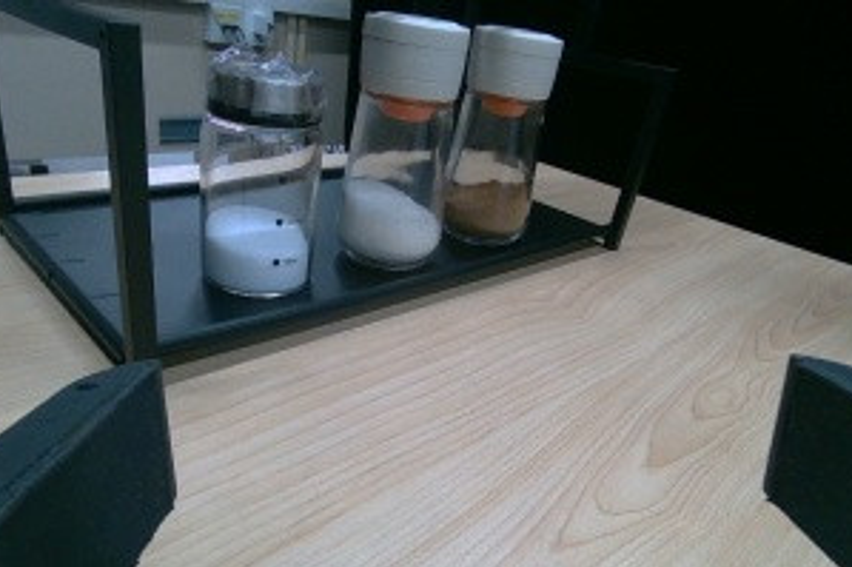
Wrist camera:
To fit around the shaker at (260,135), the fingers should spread 6.2 cm.
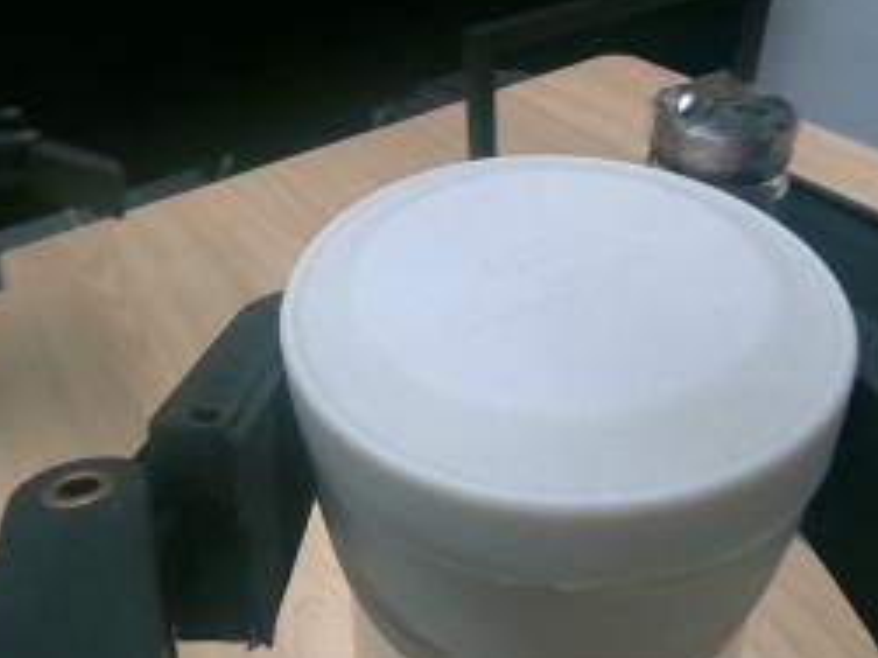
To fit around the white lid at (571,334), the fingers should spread 5.0 cm.
